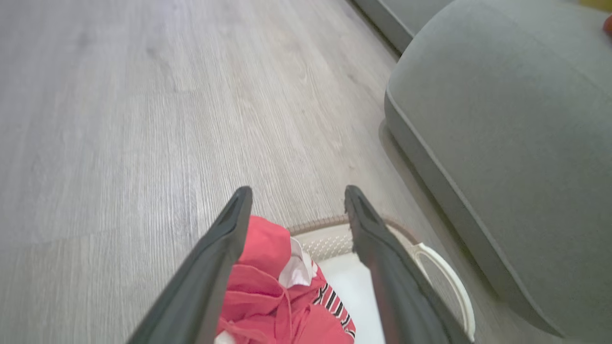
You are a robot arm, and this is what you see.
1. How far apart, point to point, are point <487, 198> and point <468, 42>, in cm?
Roughly 24.7 centimetres.
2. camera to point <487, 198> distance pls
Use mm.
Roughly 358 millimetres.
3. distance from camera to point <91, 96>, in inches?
Roughly 19.3 inches.
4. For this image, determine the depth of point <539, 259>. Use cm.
Roughly 30.6 centimetres.
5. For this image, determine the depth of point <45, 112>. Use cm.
Roughly 44.7 centimetres.
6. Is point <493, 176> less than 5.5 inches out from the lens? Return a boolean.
False
